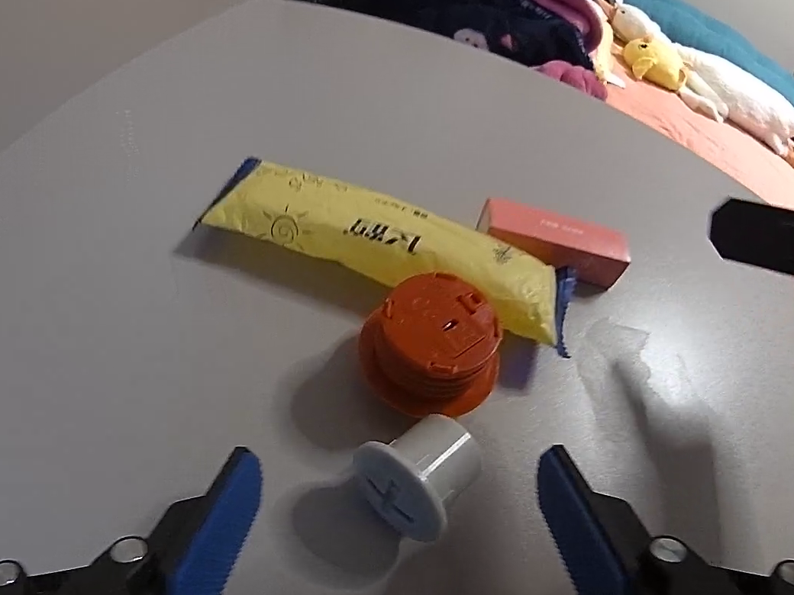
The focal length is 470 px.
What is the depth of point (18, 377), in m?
0.131
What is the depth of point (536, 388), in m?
0.165
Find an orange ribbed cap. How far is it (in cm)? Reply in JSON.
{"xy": [434, 342], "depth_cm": 13.0}
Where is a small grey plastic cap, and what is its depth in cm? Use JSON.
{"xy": [418, 476], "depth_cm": 11.0}
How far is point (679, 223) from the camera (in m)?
0.239
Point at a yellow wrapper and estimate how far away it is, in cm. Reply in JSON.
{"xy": [368, 235], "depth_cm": 15.8}
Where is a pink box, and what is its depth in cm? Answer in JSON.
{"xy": [556, 240], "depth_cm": 17.9}
